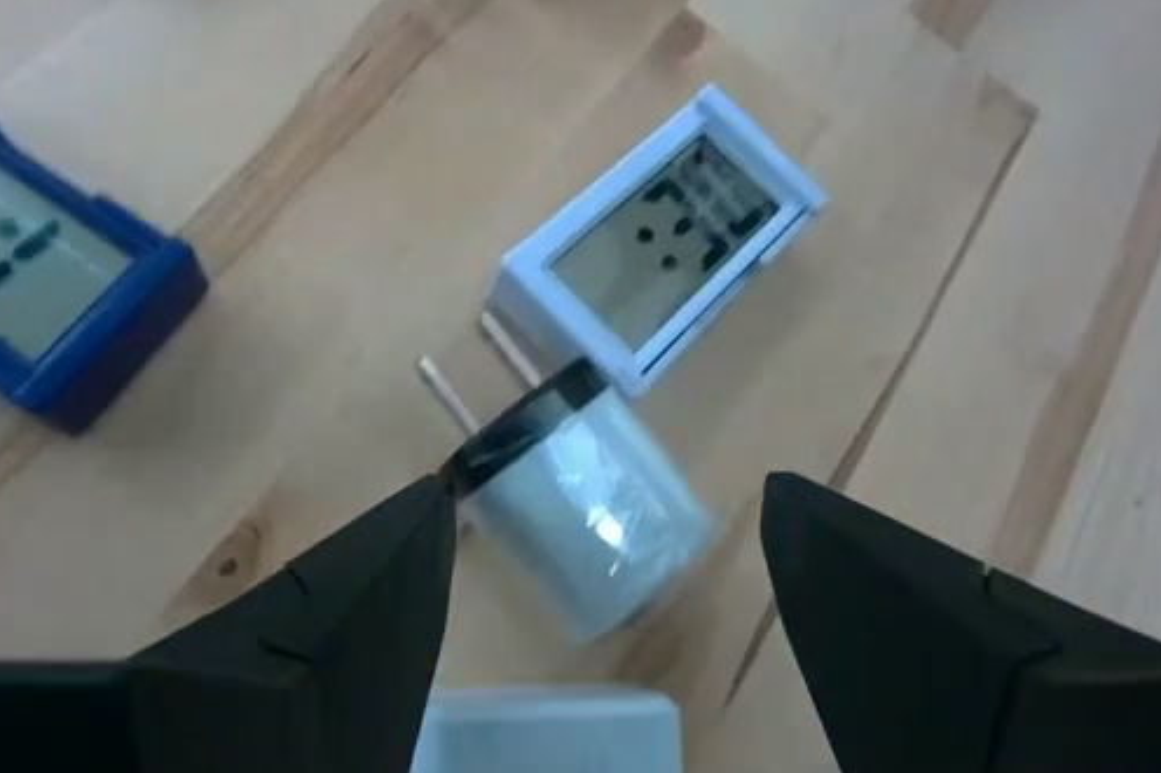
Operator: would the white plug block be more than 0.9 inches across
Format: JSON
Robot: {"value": true}
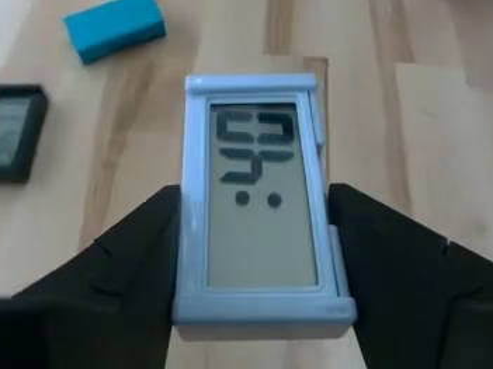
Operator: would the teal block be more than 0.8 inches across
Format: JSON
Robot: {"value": true}
